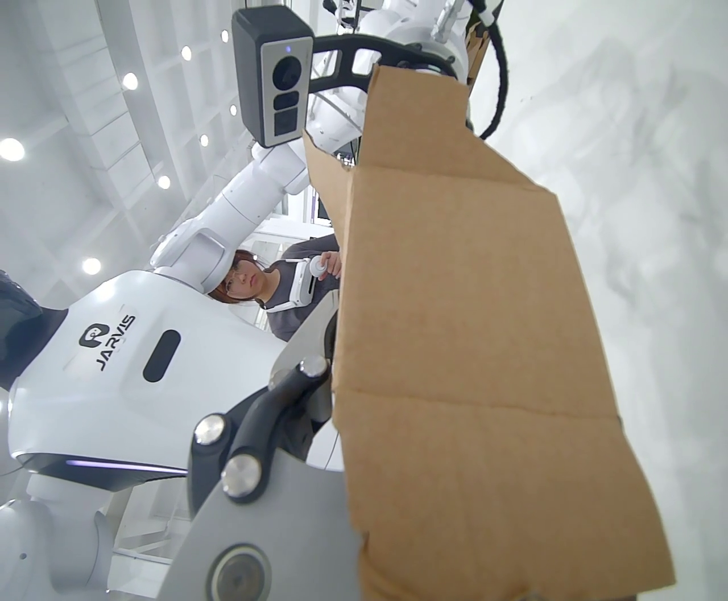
Which is at less depth: the spot at column 288, row 56 or the spot at column 221, row 172?
[a] the spot at column 221, row 172
[b] the spot at column 288, row 56
=> b
Which is at less depth: the spot at column 190, row 65 or the spot at column 186, row 402?
[a] the spot at column 186, row 402
[b] the spot at column 190, row 65
=> a
Which is at less depth: the spot at column 131, row 32 or the spot at column 223, row 19?
[a] the spot at column 131, row 32
[b] the spot at column 223, row 19
=> a
What's the distance from my viewpoint to the spot at column 629, row 285?
[a] 0.1 m
[b] 0.2 m
=> b
Quick check: how far is the spot at column 131, row 32 from the spot at column 190, row 65?
[a] 4.4 m
[b] 2.2 m
[c] 1.1 m
[d] 8.8 m
=> c
